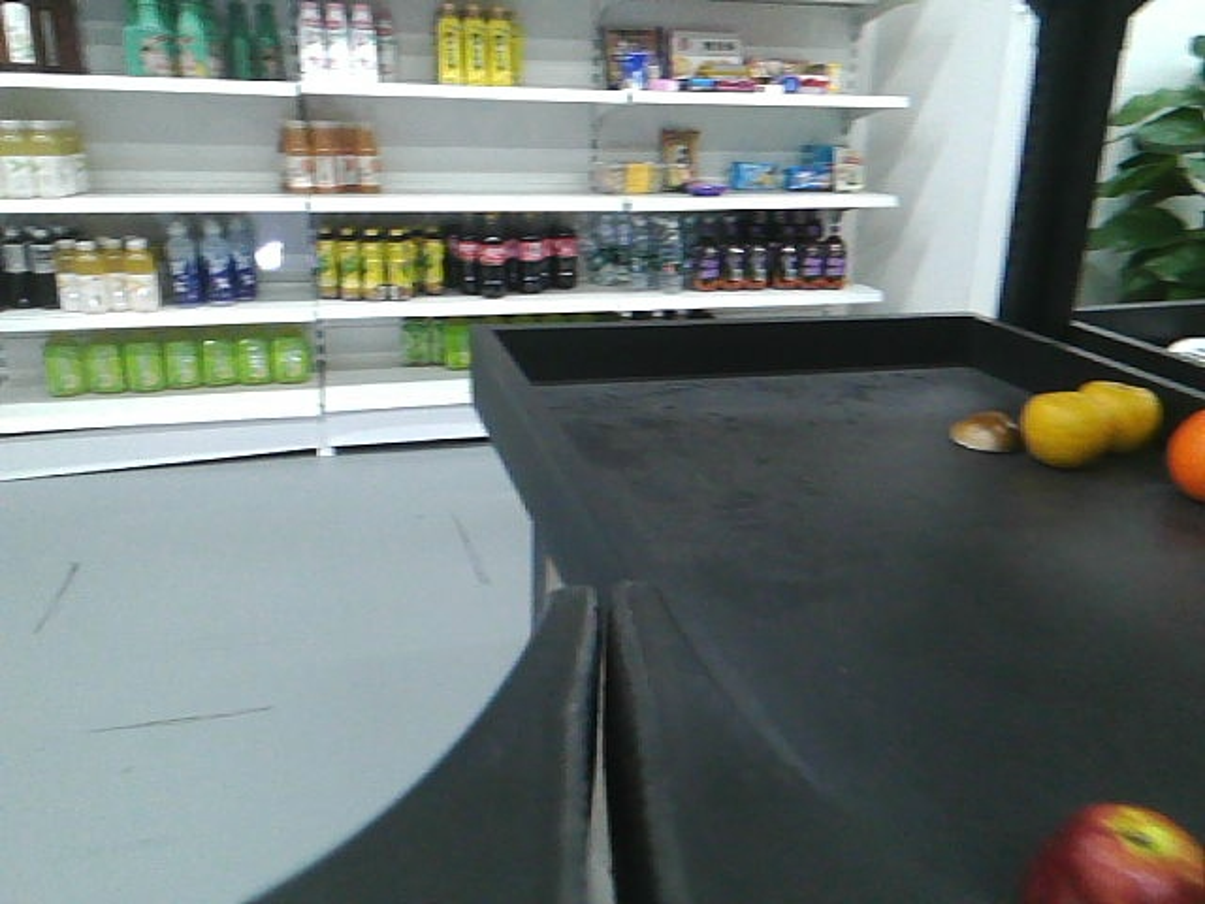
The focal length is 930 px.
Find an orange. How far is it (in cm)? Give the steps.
Pixel: (1187, 447)
Opposite edges: (1185, 420), (1185, 492)
Size in the image = 492 - 420 = 72 px
Physical size ≈ 6.8 cm
Distance = focal length × physical size / size in the image = 930 × 6.8 / 72 = 87.8 cm
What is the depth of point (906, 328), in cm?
126.4
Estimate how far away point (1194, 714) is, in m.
0.578
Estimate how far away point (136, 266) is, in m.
2.448
